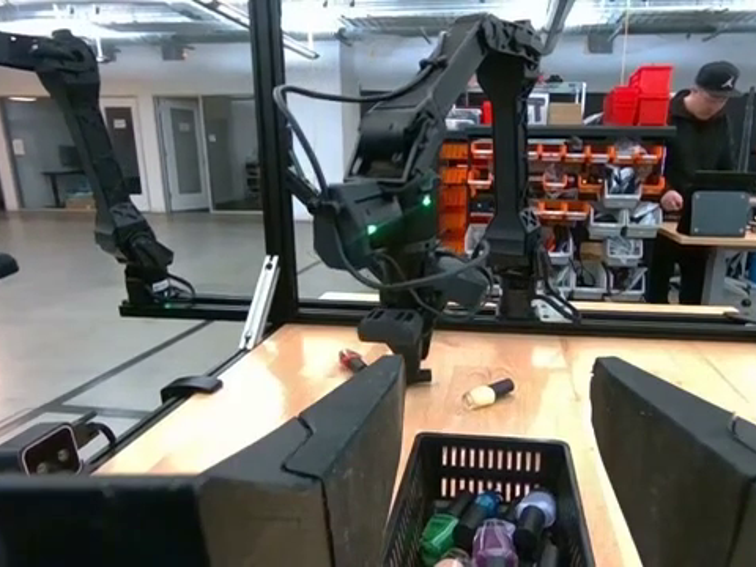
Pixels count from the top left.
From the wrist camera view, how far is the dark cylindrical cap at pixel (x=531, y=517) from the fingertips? 273 millimeters.
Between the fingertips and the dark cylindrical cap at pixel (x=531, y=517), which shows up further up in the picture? The fingertips.
